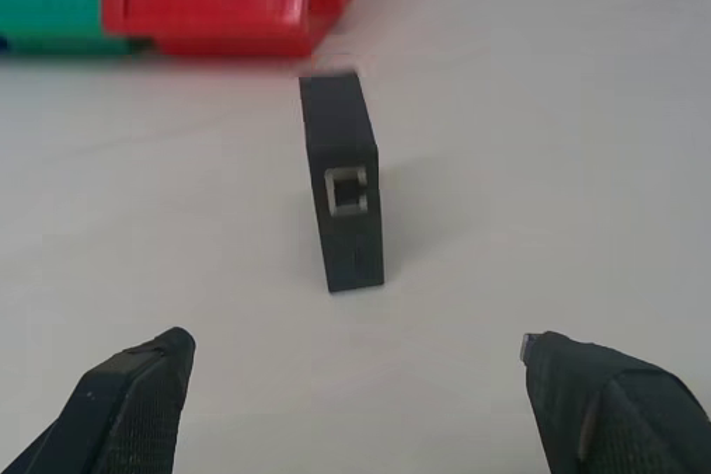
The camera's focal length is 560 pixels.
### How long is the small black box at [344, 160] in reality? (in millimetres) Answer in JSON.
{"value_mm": 73}

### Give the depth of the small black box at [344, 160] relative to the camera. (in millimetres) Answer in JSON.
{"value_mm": 159}

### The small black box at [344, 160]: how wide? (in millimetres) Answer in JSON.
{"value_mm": 19}

